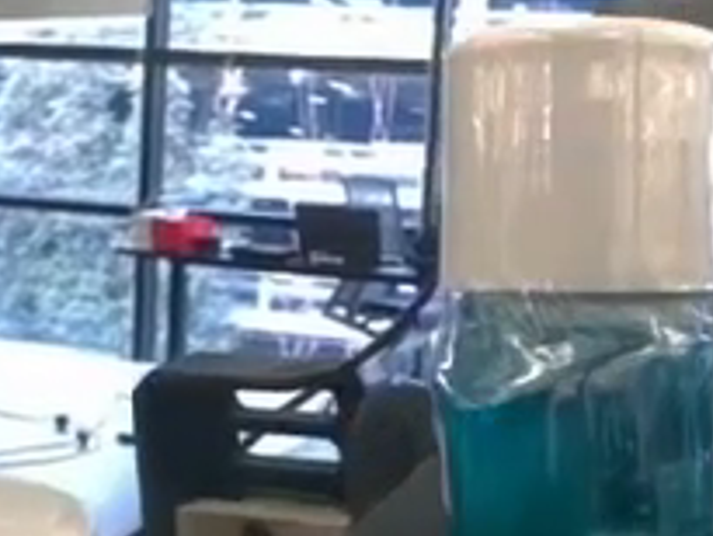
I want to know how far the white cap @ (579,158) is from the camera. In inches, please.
Approx. 3.3 inches

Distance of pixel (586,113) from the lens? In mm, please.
Approx. 84 millimeters

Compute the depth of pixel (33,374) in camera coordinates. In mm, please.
Approx. 5282 millimeters

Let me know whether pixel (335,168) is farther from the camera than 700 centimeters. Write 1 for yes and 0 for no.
0

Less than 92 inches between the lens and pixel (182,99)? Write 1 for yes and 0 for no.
0

